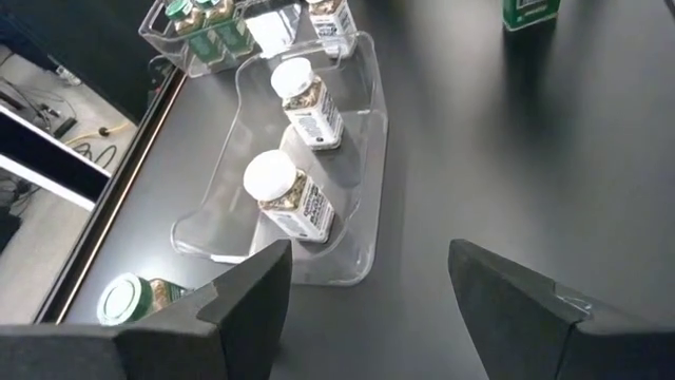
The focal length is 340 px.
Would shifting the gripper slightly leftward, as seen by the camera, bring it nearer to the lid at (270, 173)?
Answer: Yes
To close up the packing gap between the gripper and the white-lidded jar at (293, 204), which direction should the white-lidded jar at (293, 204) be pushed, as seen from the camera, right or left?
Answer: Right
